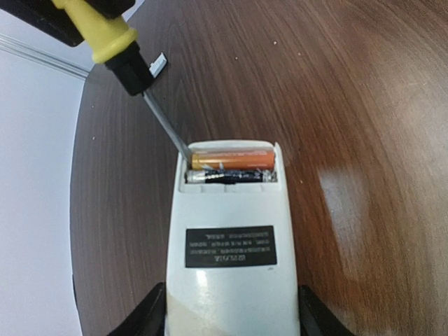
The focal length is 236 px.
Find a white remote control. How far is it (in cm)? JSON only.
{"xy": [231, 259], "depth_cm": 8.8}
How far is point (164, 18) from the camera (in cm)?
34.3
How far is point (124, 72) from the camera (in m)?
0.071
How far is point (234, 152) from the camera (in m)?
0.122
